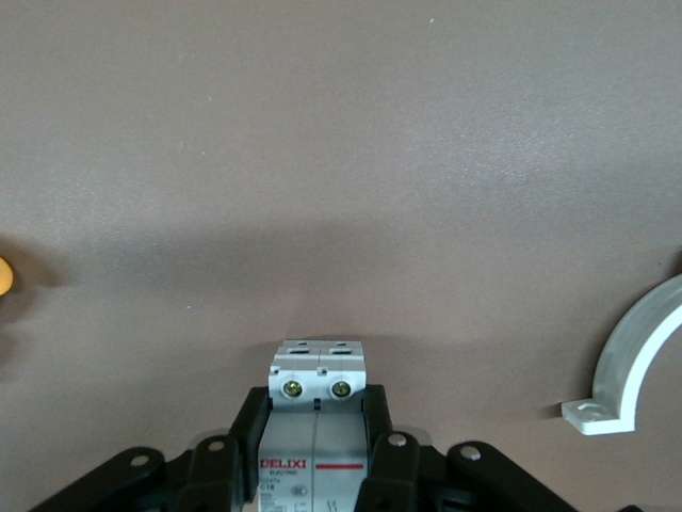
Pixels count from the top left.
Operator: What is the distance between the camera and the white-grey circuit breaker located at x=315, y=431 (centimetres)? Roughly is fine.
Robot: It's about 14 centimetres away.
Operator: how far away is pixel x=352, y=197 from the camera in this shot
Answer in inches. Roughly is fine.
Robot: Approximately 7 inches.
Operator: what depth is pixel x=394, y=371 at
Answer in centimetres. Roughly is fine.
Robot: Close to 19 centimetres.
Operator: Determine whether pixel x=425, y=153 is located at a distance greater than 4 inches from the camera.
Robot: yes
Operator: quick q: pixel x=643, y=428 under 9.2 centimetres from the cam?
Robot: no
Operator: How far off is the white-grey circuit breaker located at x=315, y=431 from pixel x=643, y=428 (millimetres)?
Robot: They're about 160 millimetres apart.
